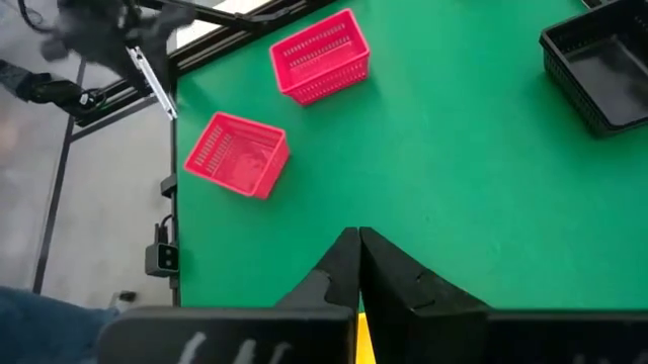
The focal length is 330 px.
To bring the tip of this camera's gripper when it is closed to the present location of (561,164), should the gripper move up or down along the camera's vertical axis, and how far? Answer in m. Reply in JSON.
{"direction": "up", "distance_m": 0.042}

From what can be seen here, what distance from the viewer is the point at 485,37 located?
49.5cm

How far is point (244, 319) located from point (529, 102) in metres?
0.504

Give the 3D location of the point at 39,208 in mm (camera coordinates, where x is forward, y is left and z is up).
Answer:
(2134, 1871, -166)

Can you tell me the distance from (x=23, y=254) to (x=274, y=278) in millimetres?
2376

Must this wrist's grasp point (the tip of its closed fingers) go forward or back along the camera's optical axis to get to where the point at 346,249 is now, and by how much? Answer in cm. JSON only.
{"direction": "back", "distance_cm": 2.4}

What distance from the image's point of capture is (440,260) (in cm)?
39.6

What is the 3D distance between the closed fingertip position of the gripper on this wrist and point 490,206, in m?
0.349

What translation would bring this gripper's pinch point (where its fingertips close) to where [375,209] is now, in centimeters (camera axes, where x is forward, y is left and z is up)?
(34.1, -5.9, -1.8)

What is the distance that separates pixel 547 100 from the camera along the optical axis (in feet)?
1.397

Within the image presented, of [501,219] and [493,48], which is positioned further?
[493,48]

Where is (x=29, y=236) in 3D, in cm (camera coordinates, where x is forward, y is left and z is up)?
(205.5, 186.5, -33.3)

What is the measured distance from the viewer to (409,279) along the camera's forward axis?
68 mm

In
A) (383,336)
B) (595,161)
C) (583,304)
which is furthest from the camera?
(595,161)

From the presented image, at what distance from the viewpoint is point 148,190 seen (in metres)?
1.857

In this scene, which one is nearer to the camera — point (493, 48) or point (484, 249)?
point (484, 249)

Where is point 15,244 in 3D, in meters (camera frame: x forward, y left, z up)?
(2.067, 1.964, -0.386)

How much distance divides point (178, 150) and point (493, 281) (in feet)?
1.867

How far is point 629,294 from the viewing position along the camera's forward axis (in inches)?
12.78

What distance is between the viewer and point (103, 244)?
1810mm

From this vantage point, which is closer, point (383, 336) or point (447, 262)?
point (383, 336)

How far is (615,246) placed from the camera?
343mm

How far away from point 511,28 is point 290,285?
0.498 meters

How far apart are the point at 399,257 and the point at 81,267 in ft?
7.340

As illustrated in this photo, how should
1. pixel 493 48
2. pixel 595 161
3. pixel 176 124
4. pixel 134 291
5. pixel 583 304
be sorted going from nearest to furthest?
pixel 583 304, pixel 595 161, pixel 493 48, pixel 176 124, pixel 134 291

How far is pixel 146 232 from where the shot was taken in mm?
1742

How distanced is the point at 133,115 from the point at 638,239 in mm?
2499
